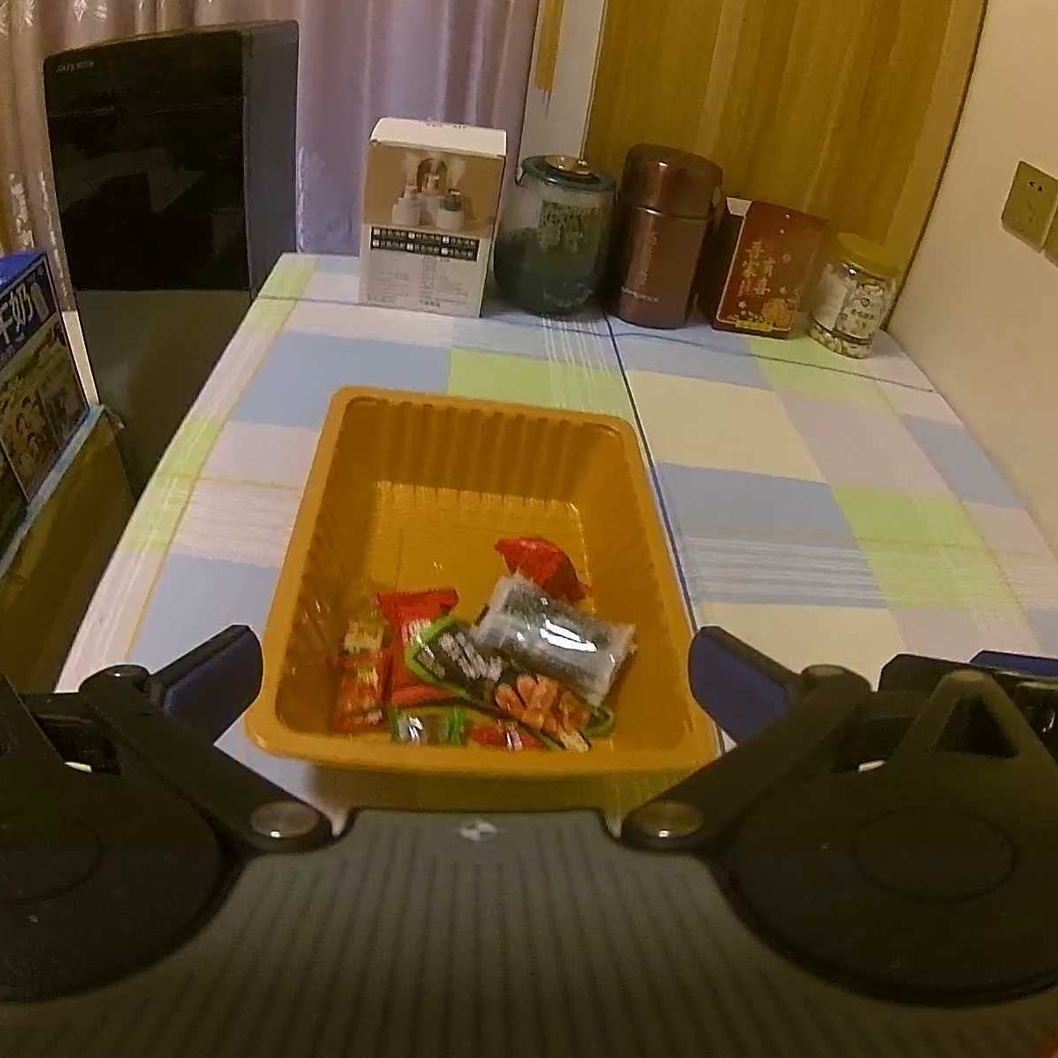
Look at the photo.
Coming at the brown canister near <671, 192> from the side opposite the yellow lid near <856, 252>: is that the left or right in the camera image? left
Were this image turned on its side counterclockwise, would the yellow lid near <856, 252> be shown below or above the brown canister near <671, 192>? above
